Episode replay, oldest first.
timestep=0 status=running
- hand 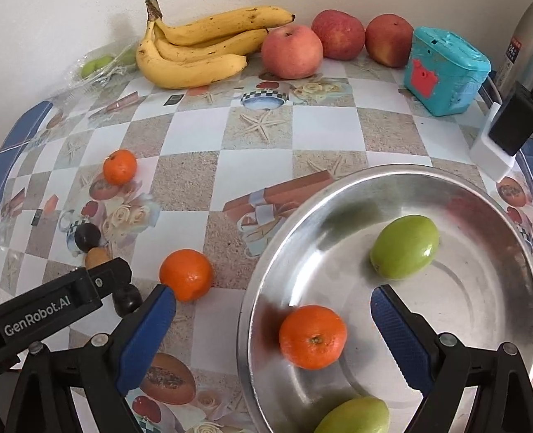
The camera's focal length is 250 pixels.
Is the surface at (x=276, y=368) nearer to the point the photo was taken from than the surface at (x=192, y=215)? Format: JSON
{"value": true}

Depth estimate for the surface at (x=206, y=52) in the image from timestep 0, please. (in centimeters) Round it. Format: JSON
{"value_cm": 27}

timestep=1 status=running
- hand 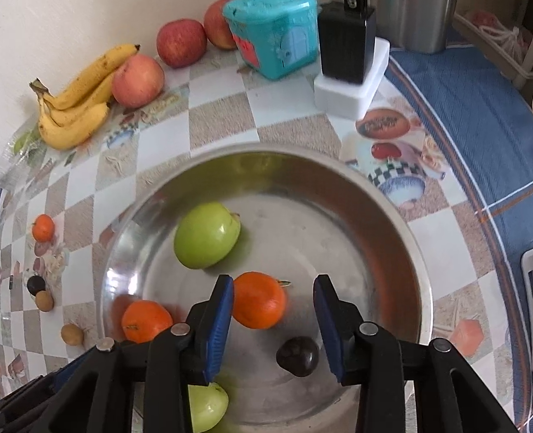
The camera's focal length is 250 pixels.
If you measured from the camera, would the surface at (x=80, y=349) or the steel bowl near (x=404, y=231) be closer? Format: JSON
{"value": "steel bowl near (x=404, y=231)"}

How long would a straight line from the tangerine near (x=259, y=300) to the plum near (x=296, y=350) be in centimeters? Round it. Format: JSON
{"value_cm": 4}

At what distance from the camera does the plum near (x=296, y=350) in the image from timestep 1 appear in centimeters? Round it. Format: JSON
{"value_cm": 13}

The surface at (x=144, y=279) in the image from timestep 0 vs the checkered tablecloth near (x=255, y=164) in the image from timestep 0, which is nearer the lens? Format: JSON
{"value": "surface at (x=144, y=279) in the image from timestep 0"}

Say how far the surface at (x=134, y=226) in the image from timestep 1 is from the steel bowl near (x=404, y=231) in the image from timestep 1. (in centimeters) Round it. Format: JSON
{"value_cm": 19}

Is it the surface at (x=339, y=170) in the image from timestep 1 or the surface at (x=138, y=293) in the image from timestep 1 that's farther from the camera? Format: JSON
{"value": "surface at (x=138, y=293) in the image from timestep 1"}

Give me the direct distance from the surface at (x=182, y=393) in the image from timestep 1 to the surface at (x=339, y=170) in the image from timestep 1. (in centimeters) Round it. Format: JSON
{"value_cm": 14}

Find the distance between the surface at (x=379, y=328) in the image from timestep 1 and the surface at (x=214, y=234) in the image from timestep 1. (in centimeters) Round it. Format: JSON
{"value_cm": 11}

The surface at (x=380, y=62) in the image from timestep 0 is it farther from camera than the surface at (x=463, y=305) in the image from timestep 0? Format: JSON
{"value": true}

